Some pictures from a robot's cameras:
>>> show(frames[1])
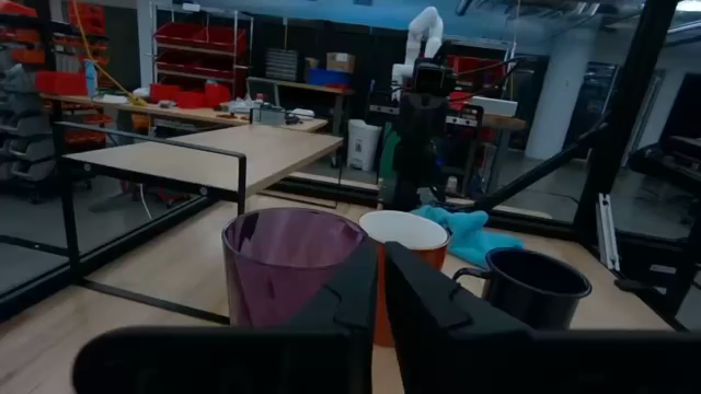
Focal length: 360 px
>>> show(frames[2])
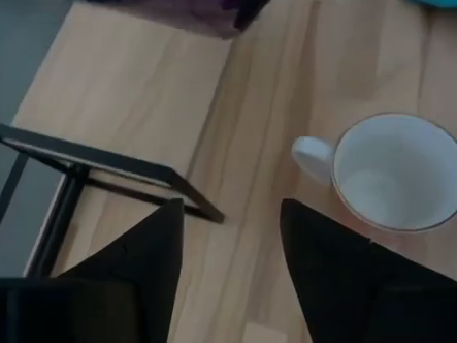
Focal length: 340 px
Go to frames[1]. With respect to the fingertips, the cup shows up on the right side of the frame.
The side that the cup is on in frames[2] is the right.
